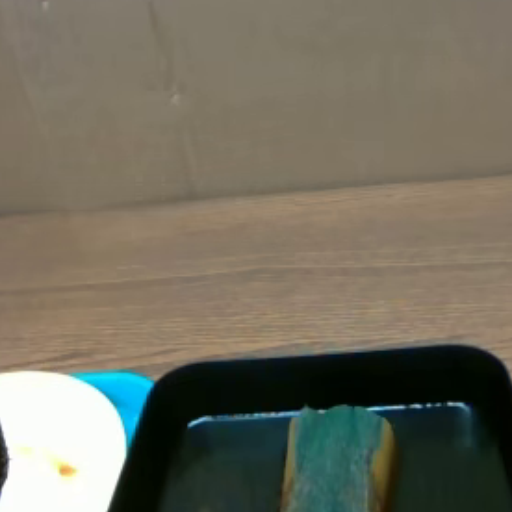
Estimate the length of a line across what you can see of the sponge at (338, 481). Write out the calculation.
Physical size: about 4.6 cm
Endpoints: (287, 475), (386, 487)
Apparent size = sqrt((386 - 287)^2 + (487 - 475)^2) = 100 px
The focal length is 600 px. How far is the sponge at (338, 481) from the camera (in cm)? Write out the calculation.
Distance = focal length * physical size / apparent size = 600 * 4.6 / 100 = 27.6 cm
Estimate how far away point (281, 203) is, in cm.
62.3
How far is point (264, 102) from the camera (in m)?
0.604
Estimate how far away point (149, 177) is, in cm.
65.1
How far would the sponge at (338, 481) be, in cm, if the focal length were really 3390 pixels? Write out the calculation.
Distance = focal length * physical size / apparent size = 3390 * 4.6 / 100 = 155.9 cm
